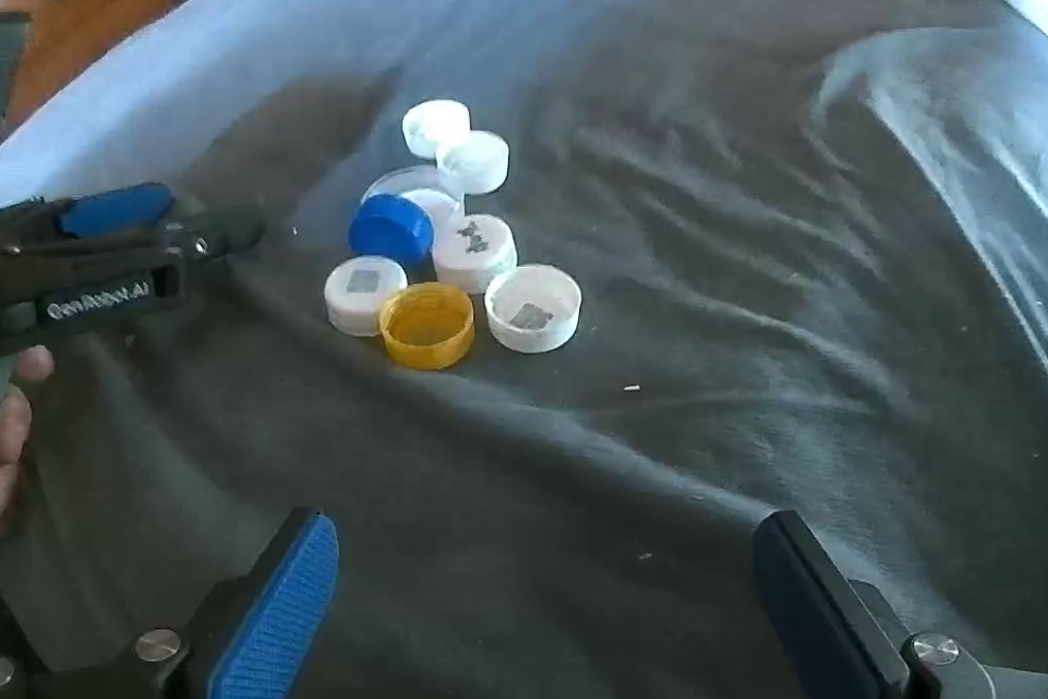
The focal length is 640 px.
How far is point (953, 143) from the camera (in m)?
0.274
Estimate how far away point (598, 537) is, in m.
0.164
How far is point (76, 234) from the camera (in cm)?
21.9
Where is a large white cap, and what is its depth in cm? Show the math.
Position in the image: (475, 250)
Opposite edges: (438, 278), (507, 225)
Apparent size = √((507 - 438)² + (278 - 225)²) = 87 px
Physical size ≈ 3.1 cm
Depth = focal length × physical size / apparent size = 640 × 3.1 / 87 = 22.8 cm
